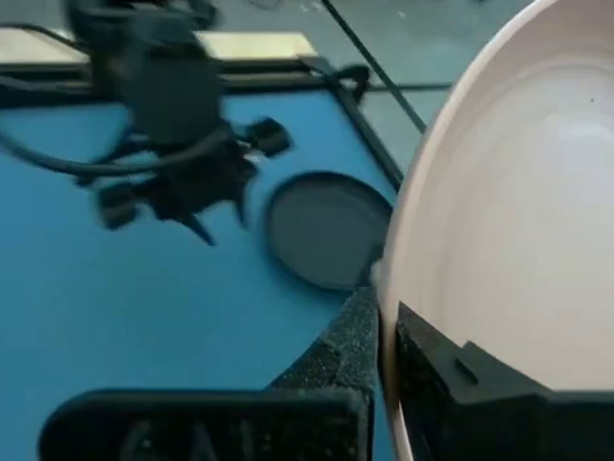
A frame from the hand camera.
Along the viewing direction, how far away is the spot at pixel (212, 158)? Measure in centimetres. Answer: 32.3
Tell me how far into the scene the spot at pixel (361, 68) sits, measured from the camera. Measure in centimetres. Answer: 75.7
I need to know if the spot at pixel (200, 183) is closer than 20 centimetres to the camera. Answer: No.
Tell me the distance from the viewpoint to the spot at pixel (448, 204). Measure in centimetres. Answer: 12.3
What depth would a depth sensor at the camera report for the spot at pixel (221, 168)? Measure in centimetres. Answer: 33.3
